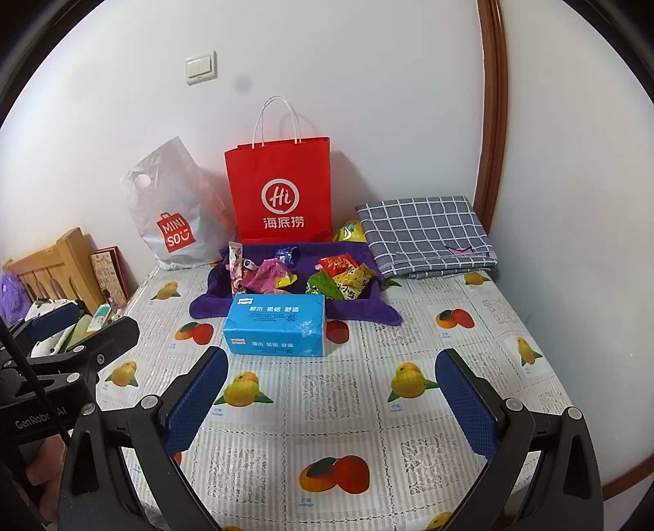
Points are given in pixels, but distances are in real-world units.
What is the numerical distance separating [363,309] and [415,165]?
44.5 centimetres

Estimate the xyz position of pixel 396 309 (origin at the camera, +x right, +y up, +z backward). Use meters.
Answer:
(0.116, -0.059, -0.449)

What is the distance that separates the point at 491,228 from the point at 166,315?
906 mm

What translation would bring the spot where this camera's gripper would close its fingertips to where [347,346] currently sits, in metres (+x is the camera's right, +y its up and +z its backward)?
(0.022, -0.075, -0.265)

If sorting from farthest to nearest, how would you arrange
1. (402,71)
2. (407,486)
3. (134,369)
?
(402,71) > (134,369) > (407,486)

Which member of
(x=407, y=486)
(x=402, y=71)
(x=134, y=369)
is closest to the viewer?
(x=407, y=486)

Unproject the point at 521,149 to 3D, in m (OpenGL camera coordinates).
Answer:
(0.498, 0.337, -0.460)

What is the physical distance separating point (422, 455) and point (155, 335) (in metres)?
0.495

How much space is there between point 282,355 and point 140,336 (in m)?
0.308

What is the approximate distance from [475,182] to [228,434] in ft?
2.807

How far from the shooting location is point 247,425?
27.8 cm

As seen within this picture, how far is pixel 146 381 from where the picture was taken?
12.22 inches

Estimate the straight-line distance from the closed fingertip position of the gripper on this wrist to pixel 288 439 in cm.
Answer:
22.4

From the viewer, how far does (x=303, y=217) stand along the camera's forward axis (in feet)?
1.830

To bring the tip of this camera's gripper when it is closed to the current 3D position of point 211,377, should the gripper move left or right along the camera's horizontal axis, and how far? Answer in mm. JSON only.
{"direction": "left", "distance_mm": 50}

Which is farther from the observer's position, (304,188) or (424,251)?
(424,251)

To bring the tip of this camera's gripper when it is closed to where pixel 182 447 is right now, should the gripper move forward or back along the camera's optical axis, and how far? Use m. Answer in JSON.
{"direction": "back", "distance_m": 0.071}

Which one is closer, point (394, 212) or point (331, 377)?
point (331, 377)

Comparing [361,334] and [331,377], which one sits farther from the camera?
[361,334]

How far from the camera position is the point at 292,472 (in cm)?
23.1

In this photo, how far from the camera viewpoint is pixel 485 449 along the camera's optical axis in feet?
0.176

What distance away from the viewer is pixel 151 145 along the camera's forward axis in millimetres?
506

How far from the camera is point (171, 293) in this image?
0.498 metres

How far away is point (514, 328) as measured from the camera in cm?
39.3

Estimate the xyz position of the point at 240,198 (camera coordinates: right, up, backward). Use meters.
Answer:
(-0.207, 0.177, -0.521)

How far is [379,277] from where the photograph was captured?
48.0 cm

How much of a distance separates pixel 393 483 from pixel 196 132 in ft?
2.676
